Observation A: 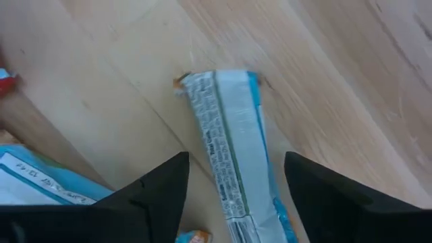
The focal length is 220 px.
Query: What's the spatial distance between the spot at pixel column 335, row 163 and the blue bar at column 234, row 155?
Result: Close to 2.4in.
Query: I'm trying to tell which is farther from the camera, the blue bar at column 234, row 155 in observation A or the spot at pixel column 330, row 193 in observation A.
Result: My answer is the blue bar at column 234, row 155 in observation A.
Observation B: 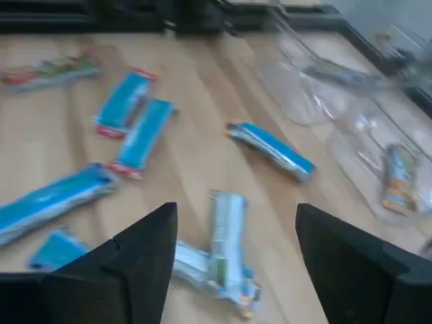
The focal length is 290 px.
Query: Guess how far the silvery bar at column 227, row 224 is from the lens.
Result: Around 11.1in.
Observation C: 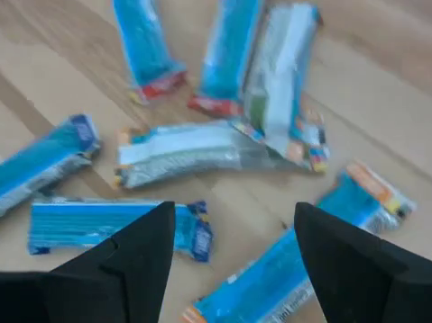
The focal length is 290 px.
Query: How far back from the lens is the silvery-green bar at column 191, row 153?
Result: I'd estimate 6.9in.
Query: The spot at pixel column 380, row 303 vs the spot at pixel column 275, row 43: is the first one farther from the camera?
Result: No
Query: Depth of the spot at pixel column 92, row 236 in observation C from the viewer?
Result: Its depth is about 6.6in.
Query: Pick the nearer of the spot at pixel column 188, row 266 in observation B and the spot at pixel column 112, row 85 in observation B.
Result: That's the spot at pixel column 188, row 266 in observation B.
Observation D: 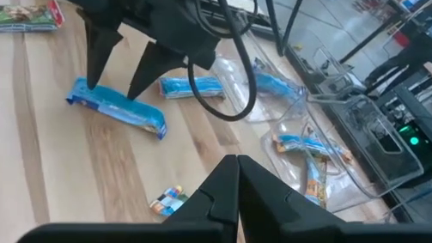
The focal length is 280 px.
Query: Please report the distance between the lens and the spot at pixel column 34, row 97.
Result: Its depth is about 11.3in.
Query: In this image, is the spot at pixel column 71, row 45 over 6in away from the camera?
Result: Yes
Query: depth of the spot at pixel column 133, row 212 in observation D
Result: Roughly 10.8in from the viewpoint.
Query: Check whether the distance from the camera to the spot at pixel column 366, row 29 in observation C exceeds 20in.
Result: No
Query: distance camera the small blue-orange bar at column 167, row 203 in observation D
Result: Approximately 11.6in.
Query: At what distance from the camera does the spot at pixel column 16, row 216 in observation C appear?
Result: The camera is 7.9in from the spot at pixel column 16, row 216 in observation C.
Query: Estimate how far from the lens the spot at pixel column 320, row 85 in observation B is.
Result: About 20.2in.
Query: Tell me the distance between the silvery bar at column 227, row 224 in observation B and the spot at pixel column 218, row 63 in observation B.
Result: approx 11.8in
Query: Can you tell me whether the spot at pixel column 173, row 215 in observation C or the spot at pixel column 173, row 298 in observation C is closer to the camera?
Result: That would be the spot at pixel column 173, row 215 in observation C.
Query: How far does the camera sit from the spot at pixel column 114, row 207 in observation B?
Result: About 11.4in.
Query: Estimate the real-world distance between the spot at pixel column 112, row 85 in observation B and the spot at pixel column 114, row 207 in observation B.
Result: Estimated: 7.3in.
